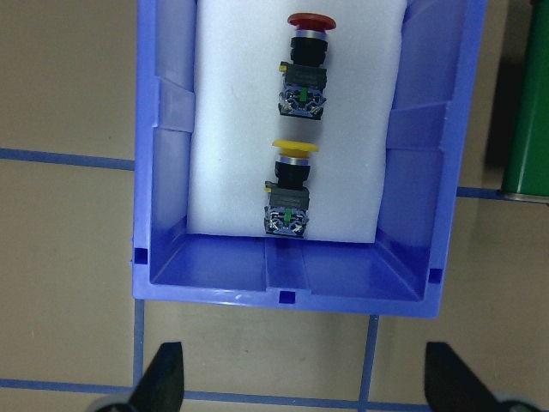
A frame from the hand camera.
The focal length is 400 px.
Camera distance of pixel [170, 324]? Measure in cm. 40.8 cm
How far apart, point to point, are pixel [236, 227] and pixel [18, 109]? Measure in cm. 22.9 cm
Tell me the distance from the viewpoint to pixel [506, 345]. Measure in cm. 42.6 cm
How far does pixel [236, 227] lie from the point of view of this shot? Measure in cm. 35.9 cm
